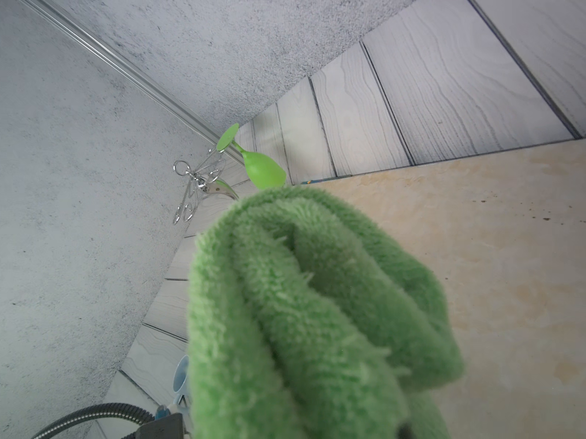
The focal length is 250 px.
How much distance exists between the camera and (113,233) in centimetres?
65.1

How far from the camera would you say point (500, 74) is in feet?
1.033

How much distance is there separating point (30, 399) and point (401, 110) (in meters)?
0.973

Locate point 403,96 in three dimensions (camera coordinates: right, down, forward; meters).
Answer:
(0.179, -0.184, 0.403)

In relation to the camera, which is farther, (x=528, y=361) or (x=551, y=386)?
(x=528, y=361)

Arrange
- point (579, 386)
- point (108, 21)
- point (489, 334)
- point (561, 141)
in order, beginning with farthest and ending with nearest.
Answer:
point (108, 21), point (561, 141), point (489, 334), point (579, 386)

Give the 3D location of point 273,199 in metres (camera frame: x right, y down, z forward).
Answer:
(-0.006, -0.005, 0.073)

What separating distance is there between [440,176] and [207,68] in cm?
51.7

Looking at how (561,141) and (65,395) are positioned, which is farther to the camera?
(65,395)

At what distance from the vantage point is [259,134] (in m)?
0.687

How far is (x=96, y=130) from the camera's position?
0.631 metres

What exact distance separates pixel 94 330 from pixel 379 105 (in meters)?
0.816

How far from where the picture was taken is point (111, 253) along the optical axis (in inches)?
25.51

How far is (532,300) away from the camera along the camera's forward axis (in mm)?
275

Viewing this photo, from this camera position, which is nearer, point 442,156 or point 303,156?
point 442,156

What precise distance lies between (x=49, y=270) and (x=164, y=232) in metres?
0.248

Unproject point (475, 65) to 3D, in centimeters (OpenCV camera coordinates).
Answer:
(23.6, -18.4, 32.0)

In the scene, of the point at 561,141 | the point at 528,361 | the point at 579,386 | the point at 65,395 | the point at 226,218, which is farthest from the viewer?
the point at 65,395

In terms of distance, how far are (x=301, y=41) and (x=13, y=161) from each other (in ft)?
2.103

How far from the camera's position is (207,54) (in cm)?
51.7

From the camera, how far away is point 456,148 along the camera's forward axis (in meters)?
0.436

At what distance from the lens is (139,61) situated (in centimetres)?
63.0

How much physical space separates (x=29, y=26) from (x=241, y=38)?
492mm
